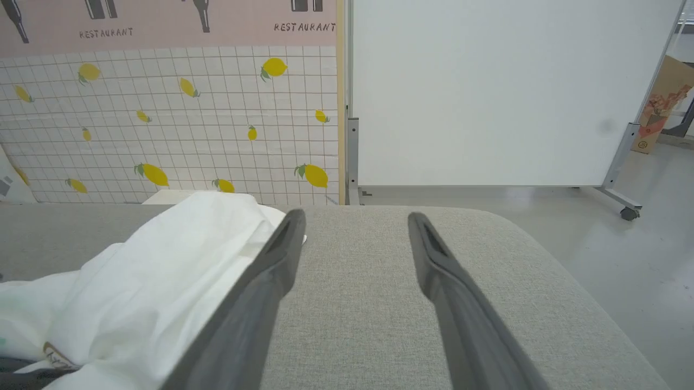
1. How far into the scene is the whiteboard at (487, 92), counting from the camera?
The whiteboard at (487, 92) sits about 100.9 centimetres away.
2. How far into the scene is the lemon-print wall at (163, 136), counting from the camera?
The lemon-print wall at (163, 136) sits about 90.6 centimetres away.
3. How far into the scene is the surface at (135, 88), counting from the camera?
The surface at (135, 88) sits about 83.2 centimetres away.
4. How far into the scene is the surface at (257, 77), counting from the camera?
The surface at (257, 77) sits about 82.0 centimetres away.
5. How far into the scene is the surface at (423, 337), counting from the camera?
The surface at (423, 337) sits about 23.9 centimetres away.
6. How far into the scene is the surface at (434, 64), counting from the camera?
The surface at (434, 64) sits about 96.7 centimetres away.
